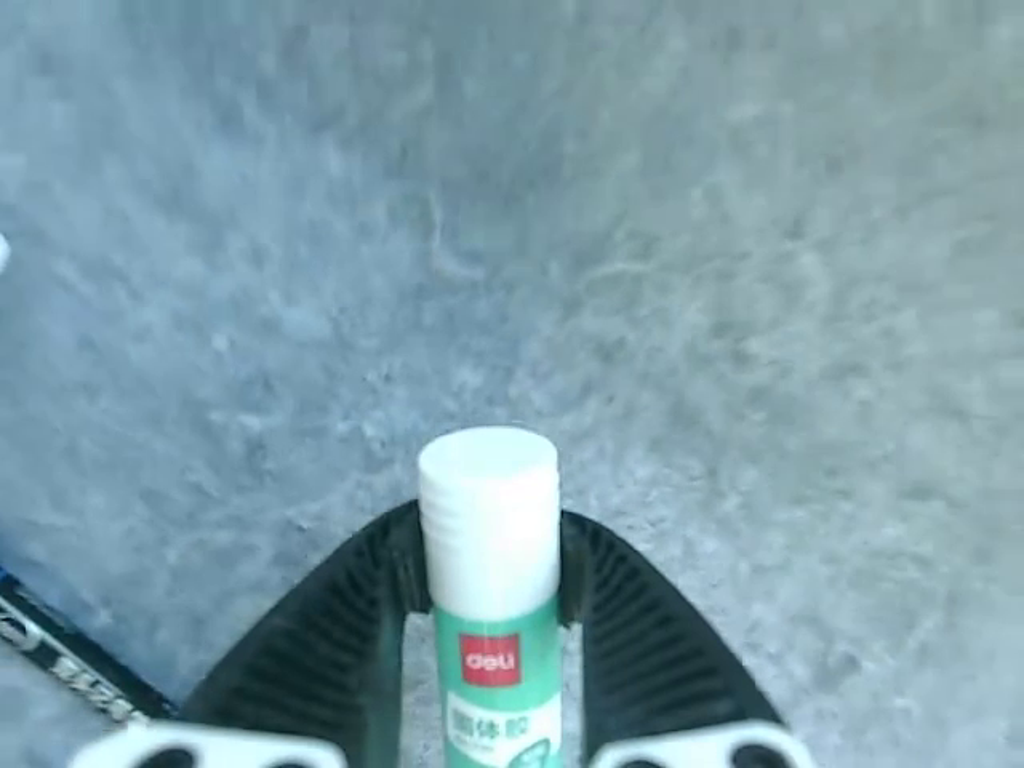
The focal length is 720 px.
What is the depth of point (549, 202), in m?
0.16
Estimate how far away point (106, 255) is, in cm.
15.7
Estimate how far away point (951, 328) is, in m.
0.17
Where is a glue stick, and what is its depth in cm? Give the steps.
Position in the image: (488, 479)
Edge pixels: (432, 598), (555, 597)
Size in the image = √((555 − 432)² + (598 − 597)²) = 123 px
Actual size ≈ 2.0 cm
Distance = focal length × actual size ÷ size in the image = 720 × 2.0 ÷ 123 = 11.7 cm
